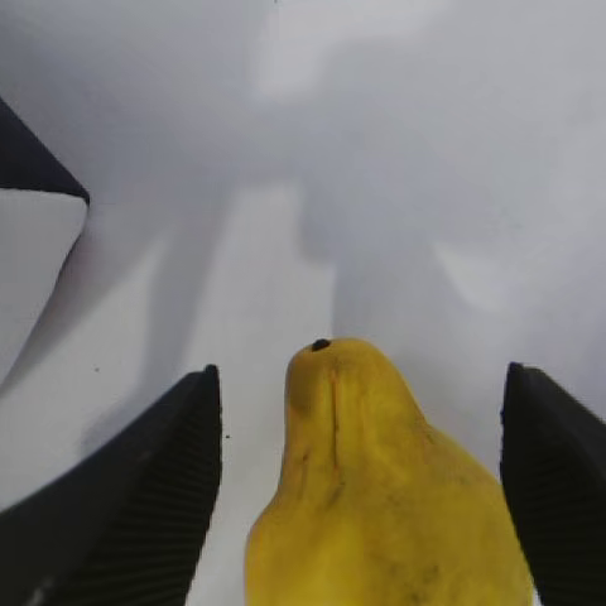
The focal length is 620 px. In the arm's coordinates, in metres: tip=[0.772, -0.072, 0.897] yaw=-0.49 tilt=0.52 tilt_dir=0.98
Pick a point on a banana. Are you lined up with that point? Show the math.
Banana: pixel (384, 516)
Going straight down, the gripper lands at: (355, 401)
Gap right in the image ≈ 0.006 m
Gap up in the image ≈ -0.023 m
Image right, in the arm's axes = (cos(yaw), sin(yaw)) = (cos(-0.49), sin(-0.49)) = (0.882, -0.471)
Image up, in the arm's axes = (-sin(yaw), cos(yaw)) = (0.471, 0.882)
Move = gap right * image right + gap up * image up = 0.006 * (0.882, -0.471) + (-0.023) * (0.471, 0.882) = (-0.006, -0.023) m
Goal = tip + move = (0.772, -0.072) + (-0.006, -0.023) = (0.766, -0.095) m
Distance to move = sqrt((-0.006)^2 + (-0.023)^2) = 0.024 m
Lined up (within 0.02 m)? 0.024 >= 0.02, so no
